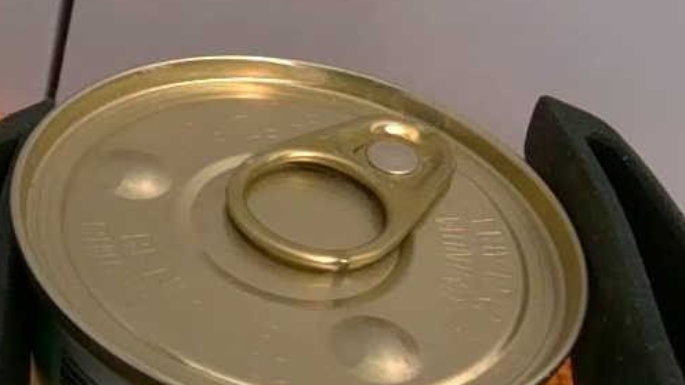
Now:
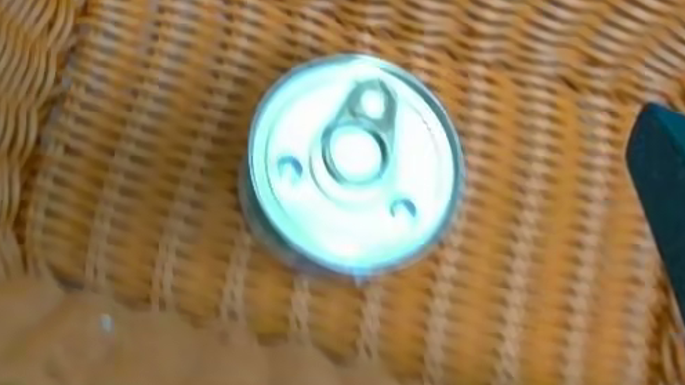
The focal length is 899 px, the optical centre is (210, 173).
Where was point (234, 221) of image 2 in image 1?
out of view
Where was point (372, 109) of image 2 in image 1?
out of view
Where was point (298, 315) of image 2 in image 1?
out of view
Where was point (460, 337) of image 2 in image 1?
out of view
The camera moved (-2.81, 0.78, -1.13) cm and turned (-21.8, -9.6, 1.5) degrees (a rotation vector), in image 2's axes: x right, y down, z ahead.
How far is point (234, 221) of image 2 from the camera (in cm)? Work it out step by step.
Same point in image 1: out of view, so can't triangulate
Depth by eye ≈ 30.8 cm
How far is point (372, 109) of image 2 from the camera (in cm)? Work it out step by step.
Same point in image 1: out of view, so can't triangulate
Depth by eye ≈ 28.2 cm
